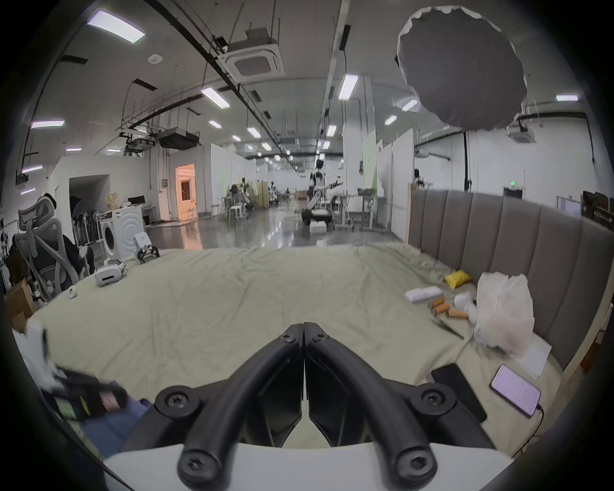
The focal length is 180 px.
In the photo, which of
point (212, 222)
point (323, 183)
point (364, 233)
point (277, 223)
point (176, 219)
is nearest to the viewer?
point (364, 233)

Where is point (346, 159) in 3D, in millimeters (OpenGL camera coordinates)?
(1275, 2810, -5405)

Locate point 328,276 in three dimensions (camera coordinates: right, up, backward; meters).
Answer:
(0.081, -0.117, -0.681)

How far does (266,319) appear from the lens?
1.457ft

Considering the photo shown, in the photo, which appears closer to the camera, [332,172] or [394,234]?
[394,234]

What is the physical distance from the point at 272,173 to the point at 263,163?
1.975 feet

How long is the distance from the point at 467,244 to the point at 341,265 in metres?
0.553

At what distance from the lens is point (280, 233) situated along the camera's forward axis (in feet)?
12.097

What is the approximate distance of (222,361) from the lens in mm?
299

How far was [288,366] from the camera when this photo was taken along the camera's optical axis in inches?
2.86

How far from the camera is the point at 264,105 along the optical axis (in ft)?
18.644

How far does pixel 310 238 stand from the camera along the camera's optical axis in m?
3.200

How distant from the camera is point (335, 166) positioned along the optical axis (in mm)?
6757

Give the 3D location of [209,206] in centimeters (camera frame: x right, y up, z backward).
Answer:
(-374.7, 149.4, -621.1)

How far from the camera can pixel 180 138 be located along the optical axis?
4.799m

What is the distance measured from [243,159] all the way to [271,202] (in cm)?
225.1

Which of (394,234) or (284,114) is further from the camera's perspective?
(284,114)

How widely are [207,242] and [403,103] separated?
8.069 meters

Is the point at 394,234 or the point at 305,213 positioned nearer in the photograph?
the point at 394,234

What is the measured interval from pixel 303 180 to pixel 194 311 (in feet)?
23.145

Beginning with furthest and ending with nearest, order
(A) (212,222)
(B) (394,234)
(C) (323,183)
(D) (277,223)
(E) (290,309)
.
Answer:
1. (A) (212,222)
2. (D) (277,223)
3. (C) (323,183)
4. (B) (394,234)
5. (E) (290,309)

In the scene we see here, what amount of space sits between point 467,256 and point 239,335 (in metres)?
0.837

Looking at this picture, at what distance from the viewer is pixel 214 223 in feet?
17.074
